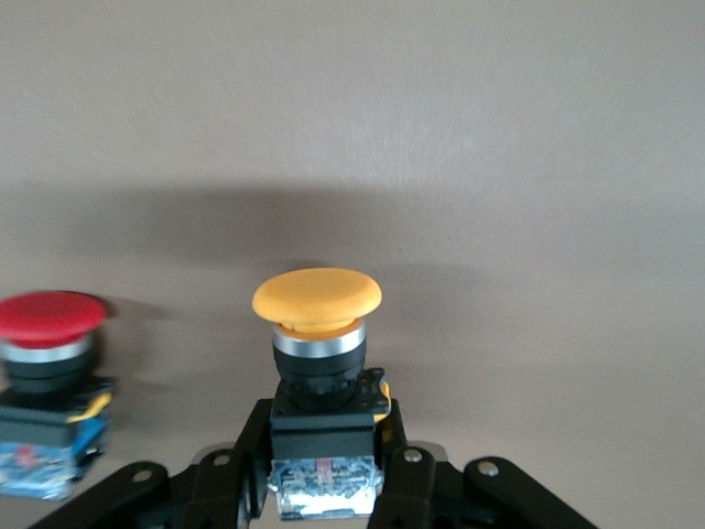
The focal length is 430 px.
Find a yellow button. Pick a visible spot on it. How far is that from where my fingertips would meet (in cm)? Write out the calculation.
Where the fingertips would meet: at (327, 421), depth ≈ 16.4 cm
Yellow button: at (310, 300), depth ≈ 12.8 cm
Forward = object depth - fingertip depth = 12.8 - 16.4 = -3.6 cm
Right of the fingertips ≈ -0.3 cm
Down from the fingertips ≈ -5.0 cm
Straight-line distance = √(forward² + right² + down²) = √((-3.6)² + (-0.3)² + (-5.0)²) = 6.2 cm
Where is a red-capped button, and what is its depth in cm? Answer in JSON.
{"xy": [52, 319], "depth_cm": 16.4}
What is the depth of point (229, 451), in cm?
12.0
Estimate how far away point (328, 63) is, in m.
0.167
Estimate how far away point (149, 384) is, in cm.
19.1
